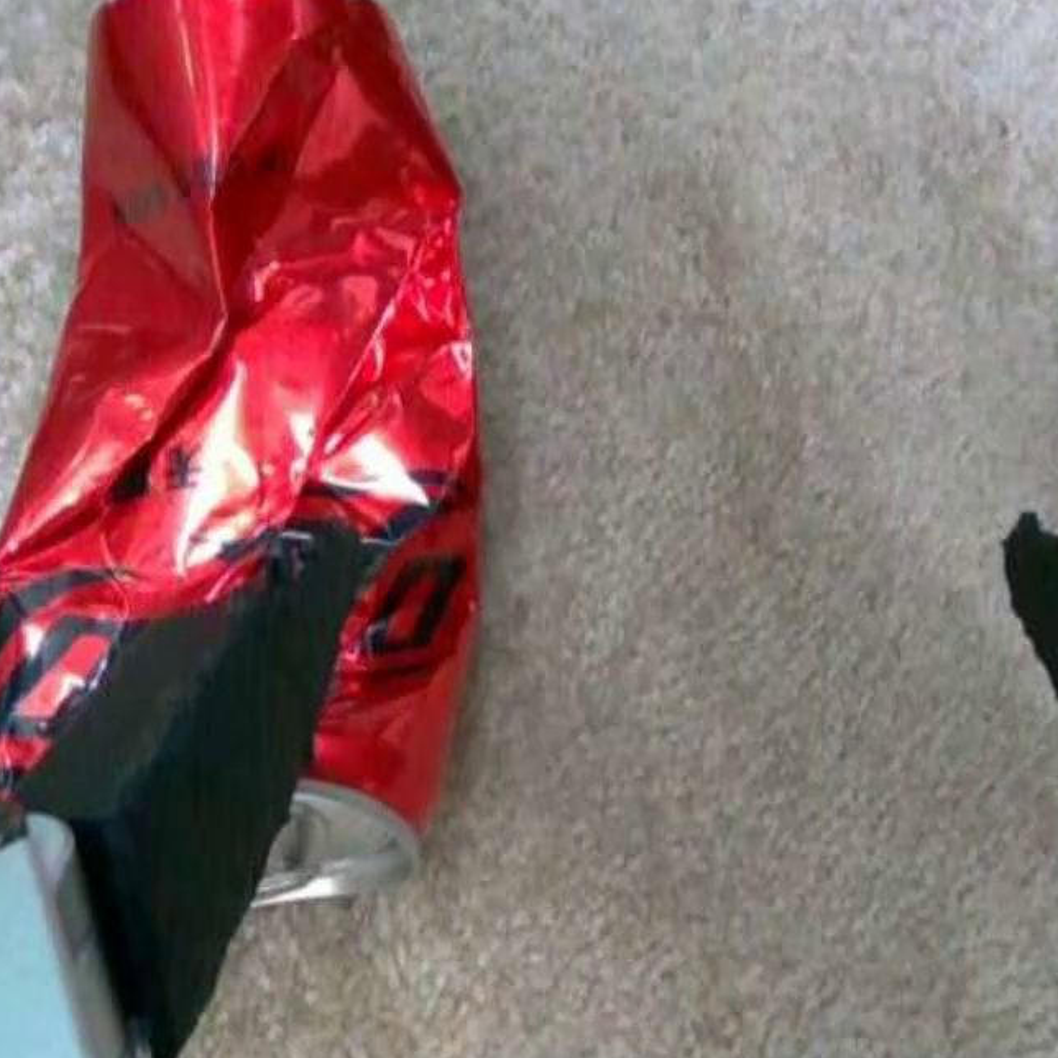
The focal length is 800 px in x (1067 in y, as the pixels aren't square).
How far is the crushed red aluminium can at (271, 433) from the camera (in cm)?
14.3
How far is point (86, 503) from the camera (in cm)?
13.9
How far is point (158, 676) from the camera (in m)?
0.084
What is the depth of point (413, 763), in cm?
13.9
